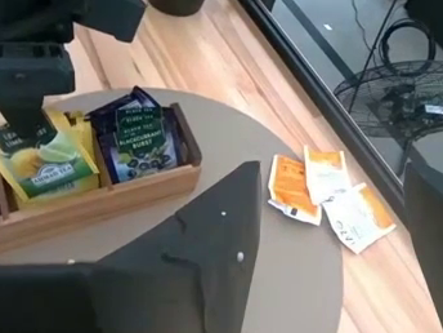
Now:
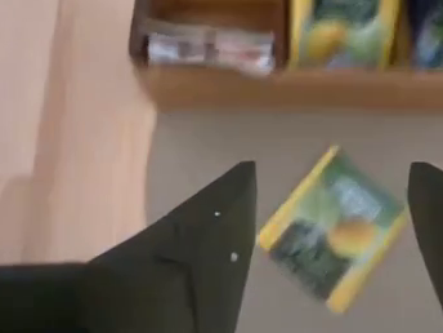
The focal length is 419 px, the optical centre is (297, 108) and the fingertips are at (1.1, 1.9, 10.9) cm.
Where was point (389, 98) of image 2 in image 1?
[106, 206]
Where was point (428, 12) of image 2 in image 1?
[113, 142]
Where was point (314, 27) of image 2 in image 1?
[27, 176]
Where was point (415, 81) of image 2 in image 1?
[122, 188]
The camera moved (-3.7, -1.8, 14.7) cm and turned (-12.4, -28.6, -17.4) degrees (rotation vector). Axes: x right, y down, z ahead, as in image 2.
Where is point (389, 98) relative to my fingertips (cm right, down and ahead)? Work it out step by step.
Same point in image 1: (106, 206)
Lens distortion: small
With the camera's turn undone = (106, 206) rotated by (12.4, 28.6, 17.4) degrees = (321, 84)
Parallax in x = 321 − 389 = -68 px
Pixels from centre = 321 − 297 = 24 px
Depth = (focal length × move right − pixels from centre × move ahead) / parallax = (419 × (-3.7) − 24 × 14.7) / (-68) = (-1550.3 − 352.8) / (-68) = -1903.1 / (-68) = 28.0 cm
Right of the camera = (x − centre x) × depth / focal length = (389 − 297) × 28.0 / 419 = 6.1 cm
Down from the camera = (y − centre y) × depth / focal length = (98 − 108) × 28.0 / 419 = -0.7 cm
Offset = (right, down, depth) − fingertips = (6.1, -0.7, 28.0) − (1.1, 1.9, 10.9) = (5.0, -2.6, 17.1) cm
Between the fingers? no
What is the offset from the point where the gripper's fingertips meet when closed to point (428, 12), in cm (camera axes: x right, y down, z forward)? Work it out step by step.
Same point in image 1: (113, 142)
Lens distortion: small
With the camera's turn undone = (113, 142) rotated by (12.4, 28.6, 17.4) degrees = (342, 29)
Parallax in x = 342 − 428 = -86 px
Pixels from centre = 342 − 297 = 45 px
Depth = (focal length × move right − pixels from centre × move ahead) / parallax = (419 × (-3.7) − 45 × 14.7) / (-86) = (-1550.3 − 661.5) / (-86) = -2211.8 / (-86) = 25.7 cm
Right of the camera = (x − centre x) × depth / focal length = (428 − 297) × 25.7 / 419 = 8.0 cm
Down from the camera = (y − centre y) × depth / focal length = (12 − 108) × 25.7 / 419 = -5.9 cm
Offset = (right, down, depth) − fingertips = (8.0, -5.9, 25.7) − (1.1, 1.9, 10.9) = (6.9, -7.8, 14.8) cm
Between the fingers? no
